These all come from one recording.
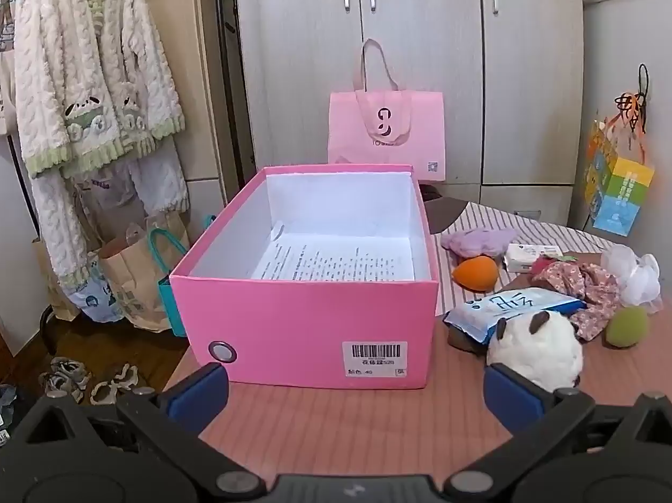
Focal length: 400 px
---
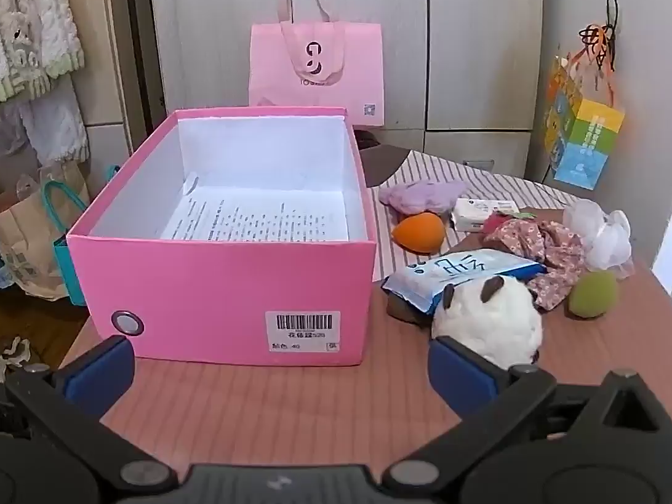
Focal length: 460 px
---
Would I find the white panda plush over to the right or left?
right

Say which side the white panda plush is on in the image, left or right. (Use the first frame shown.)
right

